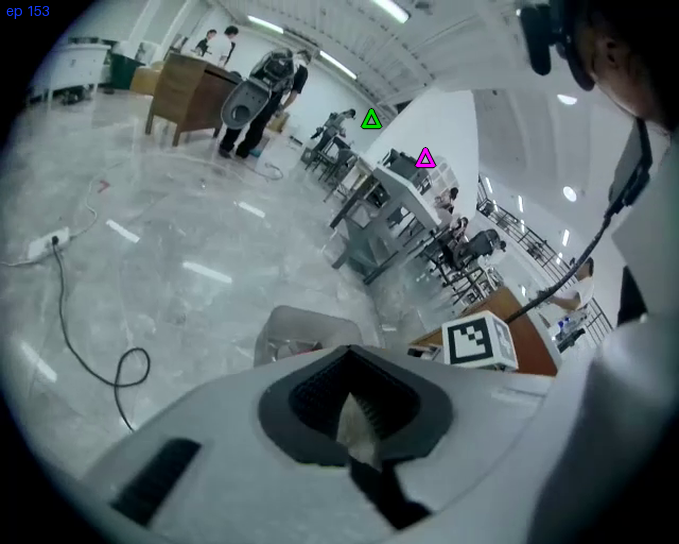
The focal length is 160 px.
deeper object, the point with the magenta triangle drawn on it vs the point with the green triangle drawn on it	the point with the green triangle drawn on it
